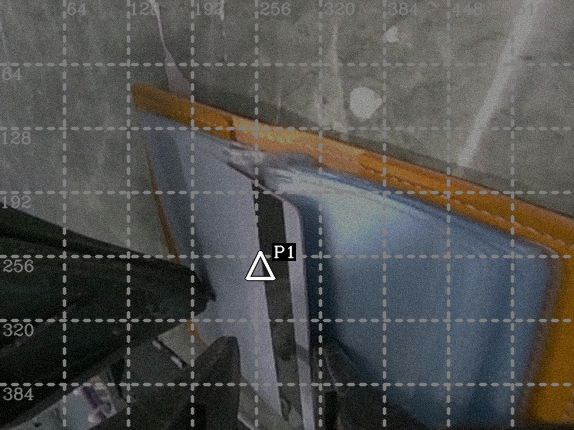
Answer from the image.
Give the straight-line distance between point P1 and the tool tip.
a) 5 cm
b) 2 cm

b

